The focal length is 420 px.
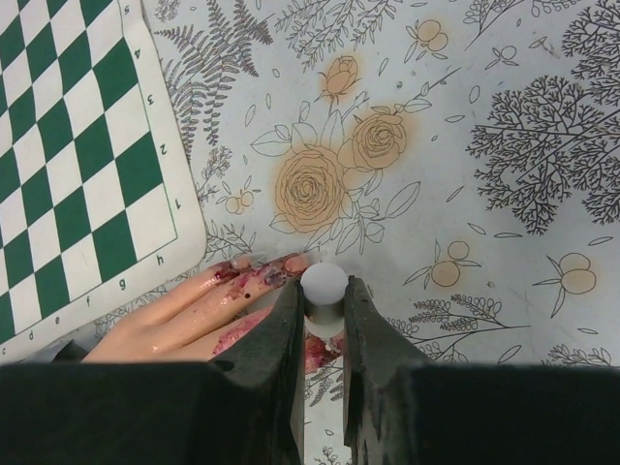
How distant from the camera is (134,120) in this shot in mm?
278

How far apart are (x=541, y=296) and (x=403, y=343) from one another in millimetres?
94

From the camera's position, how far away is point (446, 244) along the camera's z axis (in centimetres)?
17.2

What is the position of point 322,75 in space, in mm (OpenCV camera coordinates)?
(6, -78, 209)

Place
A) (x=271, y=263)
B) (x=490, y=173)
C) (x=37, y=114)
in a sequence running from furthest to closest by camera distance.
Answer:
(x=37, y=114) → (x=271, y=263) → (x=490, y=173)

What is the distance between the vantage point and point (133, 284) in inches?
10.44

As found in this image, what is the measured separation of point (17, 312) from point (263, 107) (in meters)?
0.26

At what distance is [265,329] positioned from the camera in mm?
96

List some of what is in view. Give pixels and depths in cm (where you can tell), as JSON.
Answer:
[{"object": "nails", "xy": [296, 263]}, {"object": "white-topped applicator", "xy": [324, 282], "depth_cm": 13.5}]

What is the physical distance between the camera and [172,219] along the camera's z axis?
25.2 cm

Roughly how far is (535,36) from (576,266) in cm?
9.1

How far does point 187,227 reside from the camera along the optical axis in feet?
0.81

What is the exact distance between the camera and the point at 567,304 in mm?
148

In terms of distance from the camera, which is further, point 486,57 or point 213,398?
point 486,57

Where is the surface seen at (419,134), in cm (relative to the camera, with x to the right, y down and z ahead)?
(4.8, -4.3, 18.1)

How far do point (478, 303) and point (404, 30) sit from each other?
0.411ft

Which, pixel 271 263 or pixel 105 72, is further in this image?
pixel 105 72

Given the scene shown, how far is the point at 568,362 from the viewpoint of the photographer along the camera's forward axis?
14.6 cm
